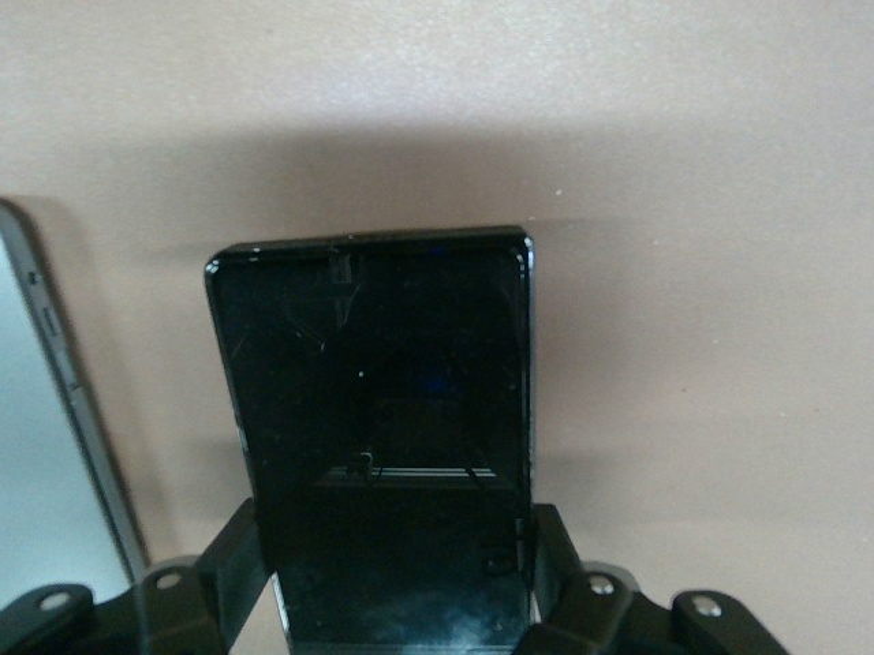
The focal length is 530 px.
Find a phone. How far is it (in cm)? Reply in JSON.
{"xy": [374, 348], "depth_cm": 11.7}
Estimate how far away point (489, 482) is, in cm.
12.7
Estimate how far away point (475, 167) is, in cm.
13.1
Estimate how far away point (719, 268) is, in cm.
13.8
